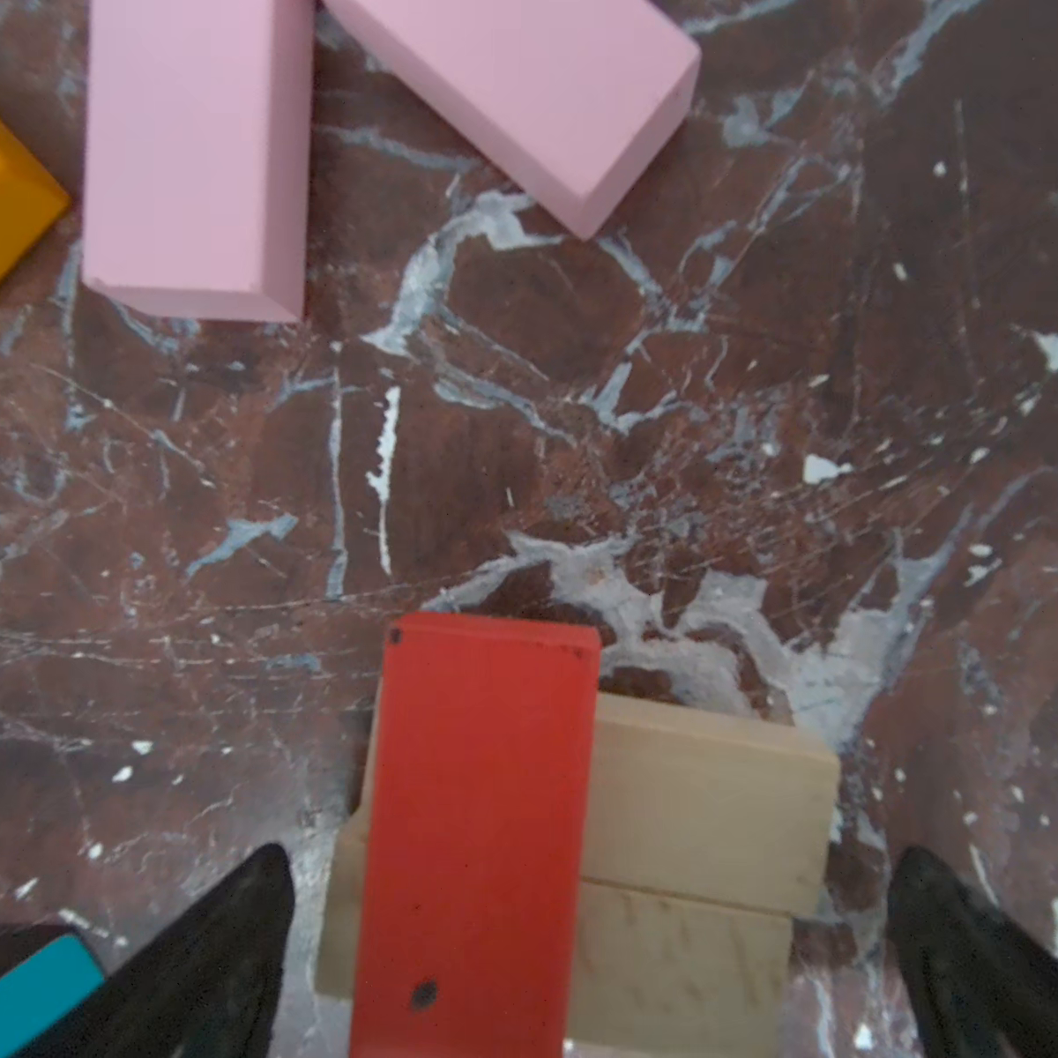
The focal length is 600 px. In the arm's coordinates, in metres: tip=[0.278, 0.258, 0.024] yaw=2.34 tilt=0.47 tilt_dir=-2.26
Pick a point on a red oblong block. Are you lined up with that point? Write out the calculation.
Red oblong block: at (485, 714)
Going straight down, the gripper lands at: (578, 874)
Offset right in the image ≈ -0.012 m
Offset up in the image ≈ 0.027 m
Image right, in the arm's axes = (cos(yaw), sin(yaw)) = (cos(2.34), sin(2.34)) = (-0.696, 0.718)
Image up, in the arm's axes = (-sin(yaw), cos(yaw)) = (-0.718, -0.696)
Move = offset right × image right + offset up × image up = -0.012 × (-0.696, 0.718) + 0.027 × (-0.718, -0.696) = (-0.011, -0.027) m
Goal = tip + move = (0.278, 0.258) + (-0.011, -0.027) = (0.267, 0.231) m
Length of the move = √((-0.011)² + (-0.027)²) = 0.029 m
Lined up (within 0.02 m)? 0.029 ≥ 0.02, so no
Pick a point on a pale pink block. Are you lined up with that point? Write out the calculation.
Pale pink block: at (197, 68)
Going straight down, the gripper lands at: (578, 874)
Offset right in the image ≈ -0.060 m
Offset up in the image ≈ 0.119 m
Image right, in the arm's axes = (cos(yaw), sin(yaw)) = (cos(2.34), sin(2.34)) = (-0.696, 0.718)
Image up, in the arm's axes = (-sin(yaw), cos(yaw)) = (-0.718, -0.696)
Move = offset right × image right + offset up × image up = -0.060 × (-0.696, 0.718) + 0.119 × (-0.718, -0.696) = (-0.044, -0.126) m
Goal = tip + move = (0.278, 0.258) + (-0.044, -0.126) = (0.234, 0.132) m
Length of the move = √((-0.044)² + (-0.126)²) = 0.133 m
Lined up (within 0.02 m)? 0.133 ≥ 0.02, so no
